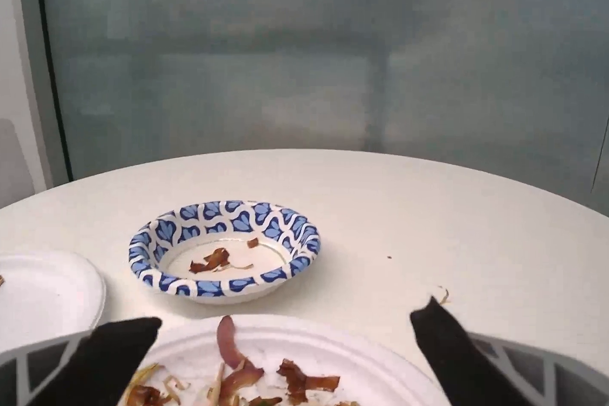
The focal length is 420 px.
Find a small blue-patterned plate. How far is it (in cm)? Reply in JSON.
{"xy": [272, 242], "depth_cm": 46.1}
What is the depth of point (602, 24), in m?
0.643
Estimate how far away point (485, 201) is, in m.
0.580
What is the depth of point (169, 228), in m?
0.442
